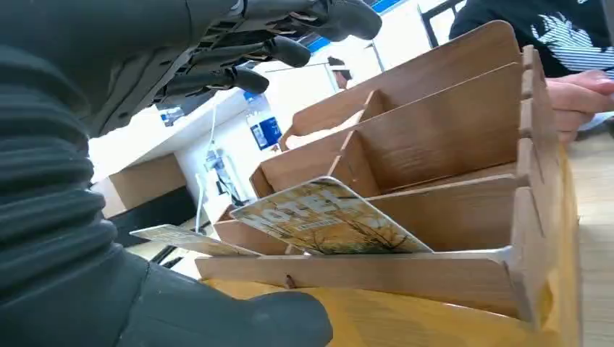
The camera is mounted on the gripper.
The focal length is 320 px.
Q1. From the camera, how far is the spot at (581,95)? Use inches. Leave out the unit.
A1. 10.0

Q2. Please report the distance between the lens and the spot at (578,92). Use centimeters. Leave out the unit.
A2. 25.3

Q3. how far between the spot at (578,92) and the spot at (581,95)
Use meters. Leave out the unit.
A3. 0.003

